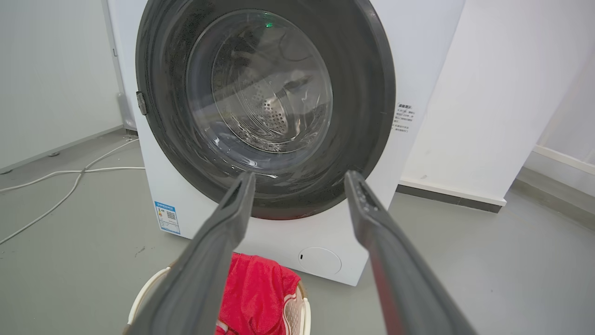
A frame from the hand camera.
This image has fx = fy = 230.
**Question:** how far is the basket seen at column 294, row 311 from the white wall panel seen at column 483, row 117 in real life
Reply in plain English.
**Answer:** About 101.1 centimeters apart.

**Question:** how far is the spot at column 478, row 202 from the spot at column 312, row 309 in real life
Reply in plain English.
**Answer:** About 97.3 centimeters apart.

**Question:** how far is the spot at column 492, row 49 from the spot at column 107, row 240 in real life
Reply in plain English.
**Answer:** About 147.3 centimeters apart.

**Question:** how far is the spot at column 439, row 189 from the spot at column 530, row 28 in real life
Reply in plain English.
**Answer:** About 69.7 centimeters apart.

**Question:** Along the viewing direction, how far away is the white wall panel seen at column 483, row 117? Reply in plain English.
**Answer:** Roughly 90.7 centimeters.

